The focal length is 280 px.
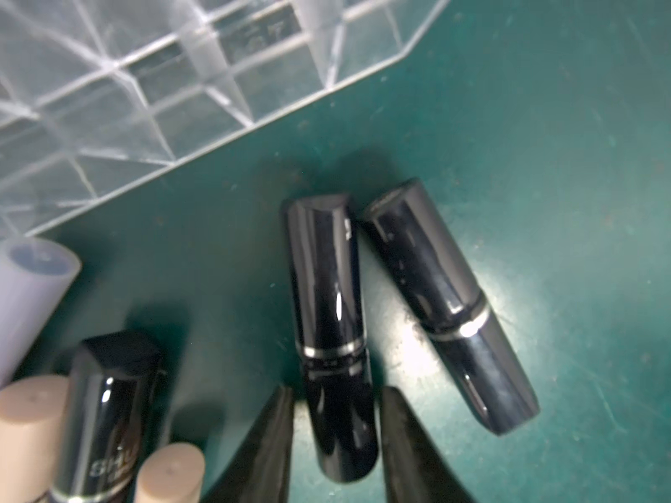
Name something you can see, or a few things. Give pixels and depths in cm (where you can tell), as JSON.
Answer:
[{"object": "glossy black lipstick tube", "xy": [325, 278], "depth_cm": 7.1}, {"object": "dark green mat", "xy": [593, 217], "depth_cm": 9.1}, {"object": "clear acrylic grid organizer", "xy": [123, 100]}]

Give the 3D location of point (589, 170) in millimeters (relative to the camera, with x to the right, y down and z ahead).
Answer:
(80, -24, 88)

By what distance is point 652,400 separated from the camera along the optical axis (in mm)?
108

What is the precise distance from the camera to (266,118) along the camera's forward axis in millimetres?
78

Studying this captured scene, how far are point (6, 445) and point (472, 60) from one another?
0.16 m

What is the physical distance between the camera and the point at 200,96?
7.6 cm

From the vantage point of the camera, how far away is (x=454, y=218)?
0.09 meters

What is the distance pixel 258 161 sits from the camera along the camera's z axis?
0.267 ft

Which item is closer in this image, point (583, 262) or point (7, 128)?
point (7, 128)

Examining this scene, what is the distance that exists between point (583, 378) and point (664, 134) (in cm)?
8.1

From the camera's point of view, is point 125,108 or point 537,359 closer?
point 125,108

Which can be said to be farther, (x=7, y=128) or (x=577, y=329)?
(x=577, y=329)

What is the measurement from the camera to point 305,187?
3.29 inches

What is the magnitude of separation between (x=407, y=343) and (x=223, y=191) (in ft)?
0.24

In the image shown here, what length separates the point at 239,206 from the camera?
0.08 m

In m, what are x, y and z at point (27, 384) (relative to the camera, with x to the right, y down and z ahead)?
(-0.089, 0.036, 0.083)

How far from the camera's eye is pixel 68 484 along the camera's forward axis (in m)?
0.08

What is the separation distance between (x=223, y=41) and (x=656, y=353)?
174 millimetres
